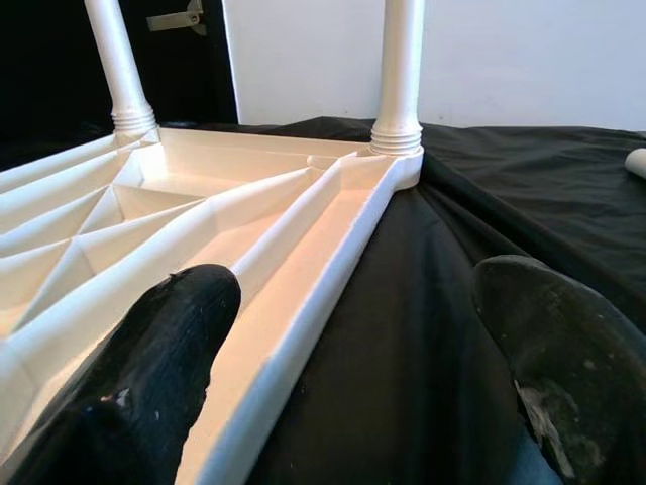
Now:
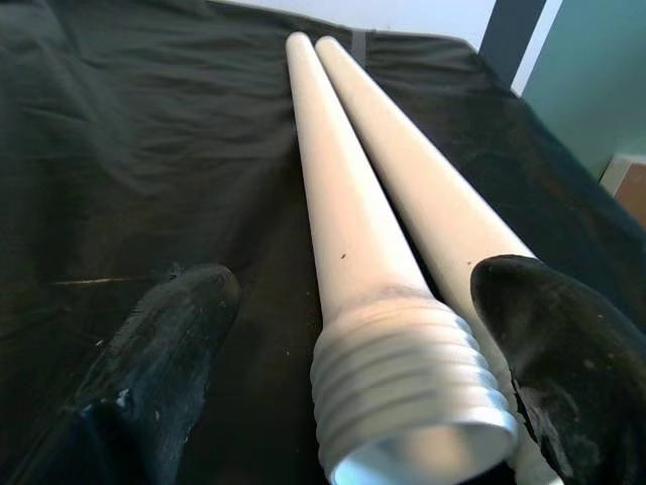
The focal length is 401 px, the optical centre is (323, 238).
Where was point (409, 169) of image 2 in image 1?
out of view
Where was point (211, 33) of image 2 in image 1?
[544, 162]
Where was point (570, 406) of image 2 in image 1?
on the gripper
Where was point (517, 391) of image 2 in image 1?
on the gripper
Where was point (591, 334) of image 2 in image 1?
on the gripper
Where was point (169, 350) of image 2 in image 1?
on the gripper
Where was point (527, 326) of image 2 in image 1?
on the gripper
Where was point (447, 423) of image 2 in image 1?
out of view
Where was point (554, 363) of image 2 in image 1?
on the gripper
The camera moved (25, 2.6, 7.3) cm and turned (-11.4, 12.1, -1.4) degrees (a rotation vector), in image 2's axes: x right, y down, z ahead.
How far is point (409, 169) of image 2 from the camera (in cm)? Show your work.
In image 1: out of view, so can't triangulate
Estimated depth ≈ 18.5 cm
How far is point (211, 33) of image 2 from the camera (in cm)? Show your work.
In image 1: (544, 162)
Lens distortion: small
With the camera's turn undone = (544, 162) rotated by (11.4, -12.1, 1.4) degrees = (455, 90)
Shift in x = 455 - 211 = 244 px
Pixels from centre = 455 - 323 = 132 px
Depth = (focal length × move right - pixels from centre × move ahead) / shift = (401 × 25 - 132 × 7.3) / 244 = (10025 - 963.6) / 244 = 9061.4 / 244 = 37.1 cm
